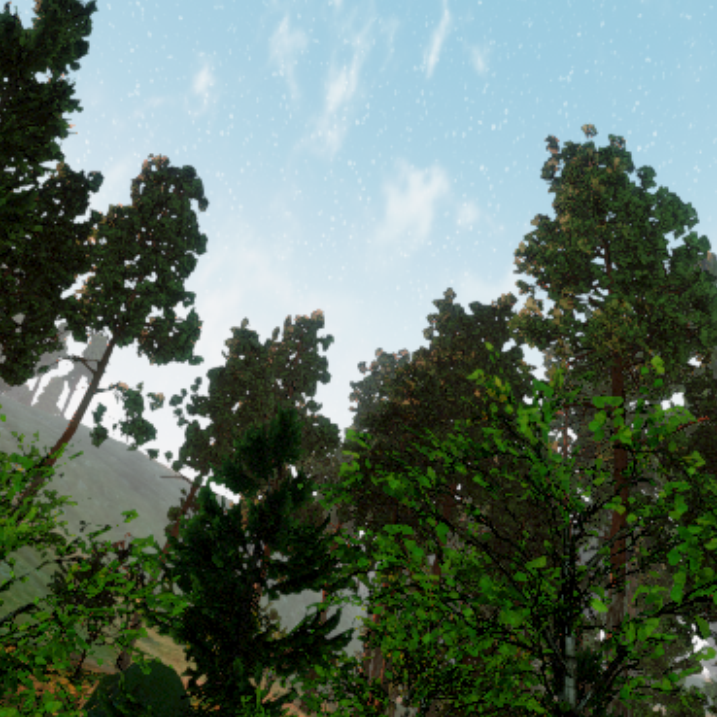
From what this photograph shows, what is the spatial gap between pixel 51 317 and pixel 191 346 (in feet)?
27.2

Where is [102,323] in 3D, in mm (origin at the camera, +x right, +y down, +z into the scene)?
(-14643, -2153, 35440)

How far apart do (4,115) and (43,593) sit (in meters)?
35.4

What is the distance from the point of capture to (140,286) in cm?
3918

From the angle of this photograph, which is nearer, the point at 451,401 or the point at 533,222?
the point at 451,401

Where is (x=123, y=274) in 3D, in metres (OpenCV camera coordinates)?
(-14.39, -5.26, 37.63)

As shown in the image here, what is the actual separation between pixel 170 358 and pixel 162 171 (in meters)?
13.3

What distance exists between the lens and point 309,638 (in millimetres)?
20990

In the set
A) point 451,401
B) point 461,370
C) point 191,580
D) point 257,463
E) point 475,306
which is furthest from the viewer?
point 475,306

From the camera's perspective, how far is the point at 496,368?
55.6 m

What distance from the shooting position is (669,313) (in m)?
44.0

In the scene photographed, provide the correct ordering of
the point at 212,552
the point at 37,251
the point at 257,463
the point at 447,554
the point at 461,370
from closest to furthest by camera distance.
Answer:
the point at 212,552 → the point at 257,463 → the point at 447,554 → the point at 37,251 → the point at 461,370

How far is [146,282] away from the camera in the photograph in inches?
1554

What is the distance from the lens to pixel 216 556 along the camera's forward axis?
20278mm

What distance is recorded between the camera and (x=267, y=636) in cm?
2376

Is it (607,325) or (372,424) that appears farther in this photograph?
(372,424)

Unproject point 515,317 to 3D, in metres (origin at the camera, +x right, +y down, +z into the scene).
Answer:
(12.77, -3.54, 50.45)

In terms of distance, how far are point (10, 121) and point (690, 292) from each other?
4654 centimetres

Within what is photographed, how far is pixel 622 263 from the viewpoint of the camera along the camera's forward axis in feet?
159

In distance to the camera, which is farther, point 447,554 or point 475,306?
point 475,306

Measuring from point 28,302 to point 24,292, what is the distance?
2980 mm

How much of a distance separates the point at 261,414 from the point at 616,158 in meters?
38.0

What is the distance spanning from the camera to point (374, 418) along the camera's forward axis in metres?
45.9
